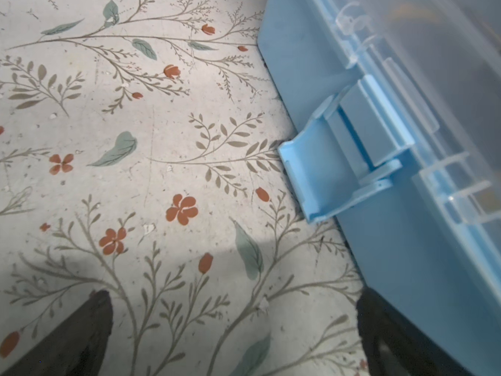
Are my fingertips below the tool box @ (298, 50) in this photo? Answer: Yes
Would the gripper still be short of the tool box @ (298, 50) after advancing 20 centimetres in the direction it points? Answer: No
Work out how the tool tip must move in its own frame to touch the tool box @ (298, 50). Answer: 4.2 centimetres right, 7.6 centimetres up, 10.8 centimetres forward
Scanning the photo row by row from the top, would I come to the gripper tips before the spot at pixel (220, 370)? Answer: Yes
